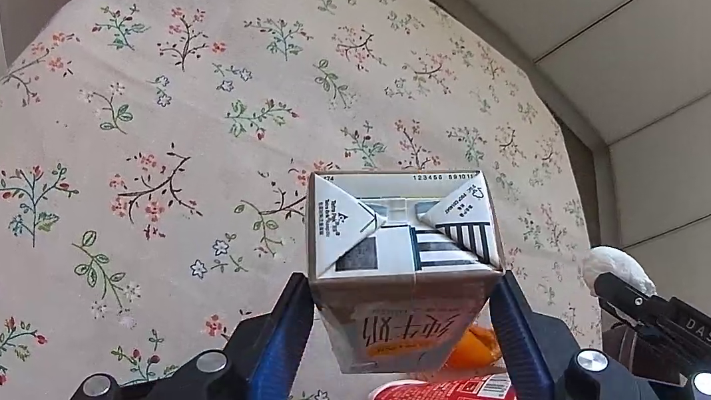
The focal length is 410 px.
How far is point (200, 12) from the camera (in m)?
0.260
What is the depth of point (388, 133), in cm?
33.3
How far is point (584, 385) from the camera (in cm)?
7.0
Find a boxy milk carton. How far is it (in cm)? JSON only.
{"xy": [404, 267], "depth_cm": 10.0}
